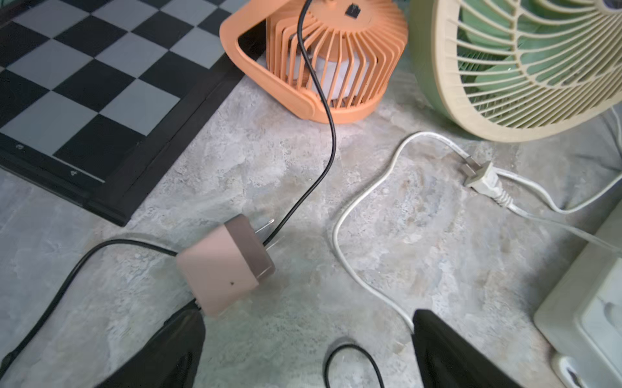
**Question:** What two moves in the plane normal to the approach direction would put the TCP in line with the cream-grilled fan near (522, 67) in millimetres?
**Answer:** Move 163mm to the right and 96mm up to align with the cream-grilled fan near (522, 67).

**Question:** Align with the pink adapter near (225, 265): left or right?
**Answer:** The answer is left.

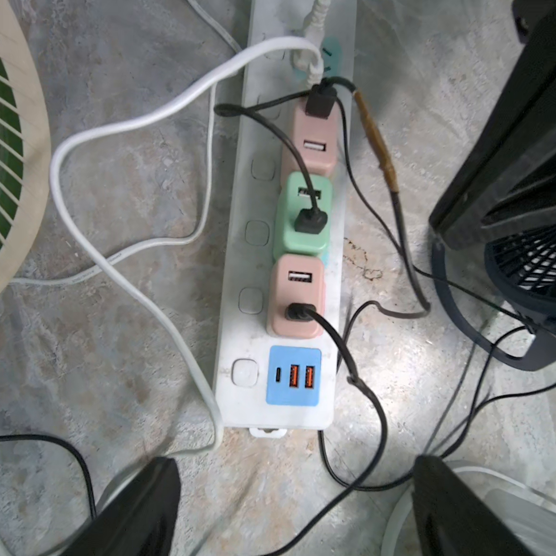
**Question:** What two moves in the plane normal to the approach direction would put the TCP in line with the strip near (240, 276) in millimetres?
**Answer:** Move 34mm to the left and 5mm up to align with the strip near (240, 276).

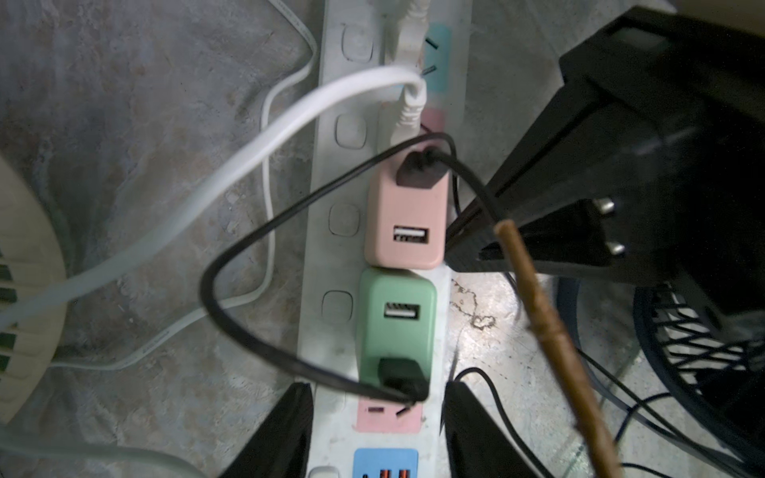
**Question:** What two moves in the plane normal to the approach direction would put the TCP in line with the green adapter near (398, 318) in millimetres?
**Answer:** Move 7mm to the right and 23mm up to align with the green adapter near (398, 318).

